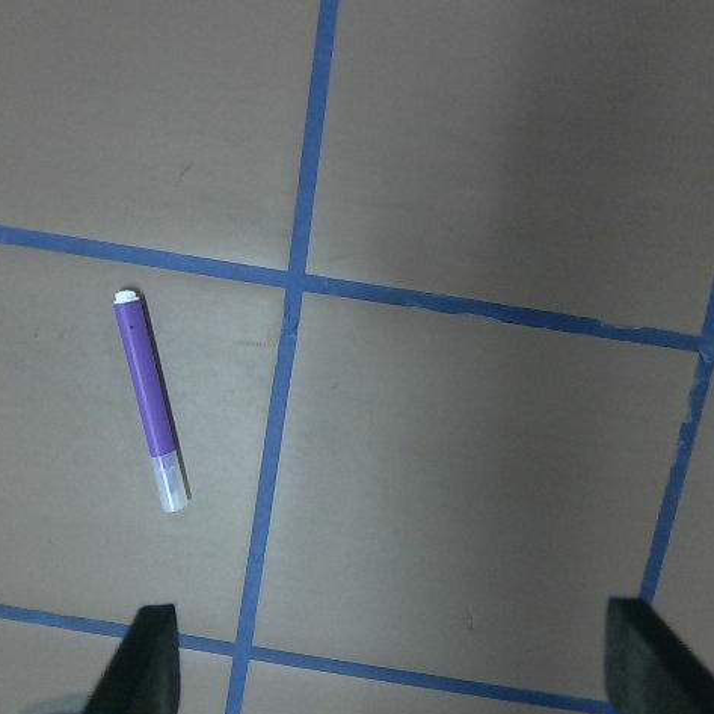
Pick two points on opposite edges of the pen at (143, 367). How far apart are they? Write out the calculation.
Actual span ≈ 13.5 cm
Edges: (125, 291), (177, 509)
Span in pixels = sqrt((177 - 125)^2 + (509 - 291)^2) = 224 px
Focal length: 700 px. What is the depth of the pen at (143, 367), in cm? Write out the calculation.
Distance = focal length * actual span / span in pixels = 700 * 13.5 / 224 = 42.2 cm
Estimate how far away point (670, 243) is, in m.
0.39
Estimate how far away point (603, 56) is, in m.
0.38
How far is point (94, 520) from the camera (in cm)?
43.7
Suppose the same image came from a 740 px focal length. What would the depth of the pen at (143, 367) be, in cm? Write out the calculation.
Distance = focal length * actual span / span in pixels = 740 * 13.5 / 224 = 44.6 cm
